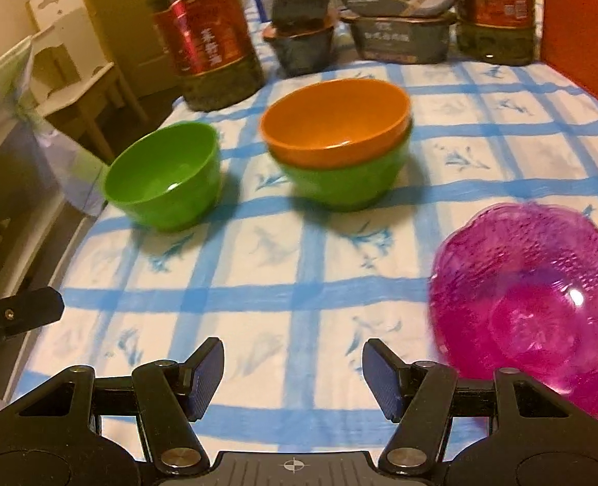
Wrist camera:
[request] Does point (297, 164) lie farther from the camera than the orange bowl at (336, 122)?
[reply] no
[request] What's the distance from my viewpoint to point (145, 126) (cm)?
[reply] Relative to the camera, point (145, 126) sits at a depth of 184.3 cm.
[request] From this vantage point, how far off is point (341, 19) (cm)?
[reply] The range from the camera to point (341, 19) is 61.3 cm.
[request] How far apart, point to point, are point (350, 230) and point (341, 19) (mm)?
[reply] The estimated distance from point (341, 19) to point (350, 230) is 455 mm.
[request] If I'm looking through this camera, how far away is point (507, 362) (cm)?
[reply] The estimated depth of point (507, 362) from the camera is 25.4 cm.
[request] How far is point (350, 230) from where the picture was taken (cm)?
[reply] In this image, the depth of point (350, 230) is roughly 38.4 cm.
